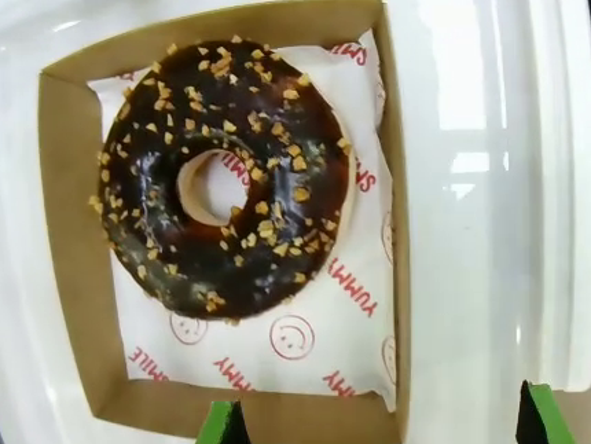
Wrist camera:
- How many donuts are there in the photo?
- One
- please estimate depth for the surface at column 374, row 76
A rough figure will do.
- roughly 17 centimetres
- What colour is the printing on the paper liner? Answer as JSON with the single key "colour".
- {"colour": "red"}
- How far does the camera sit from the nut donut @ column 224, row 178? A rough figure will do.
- roughly 19 centimetres
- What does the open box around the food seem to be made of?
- Cardboard
